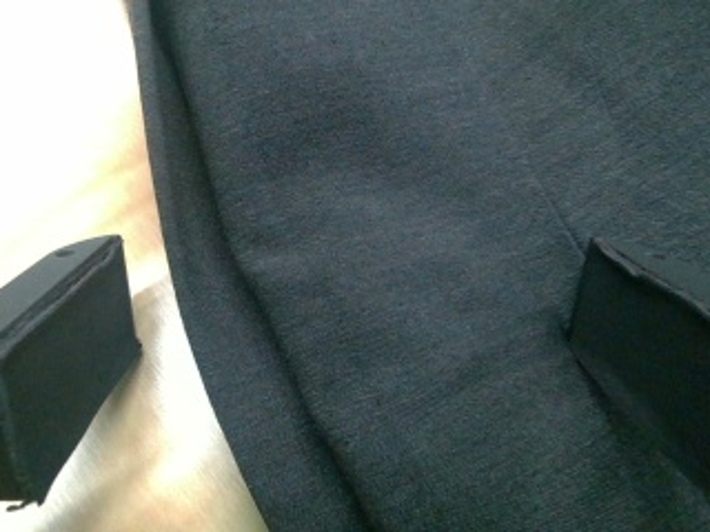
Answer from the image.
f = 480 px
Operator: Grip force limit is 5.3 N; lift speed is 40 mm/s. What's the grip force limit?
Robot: 5.3 N
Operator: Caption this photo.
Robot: Dark cloth between gripper fingers
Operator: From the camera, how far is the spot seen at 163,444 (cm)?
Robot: 10.7
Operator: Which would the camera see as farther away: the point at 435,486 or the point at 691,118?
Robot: point at 691,118
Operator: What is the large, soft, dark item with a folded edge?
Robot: Fabric
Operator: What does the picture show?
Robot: A dark, wrinkled piece of fabric with a hemmed edge lies on a pale, shiny surface between two black gripper fingers.
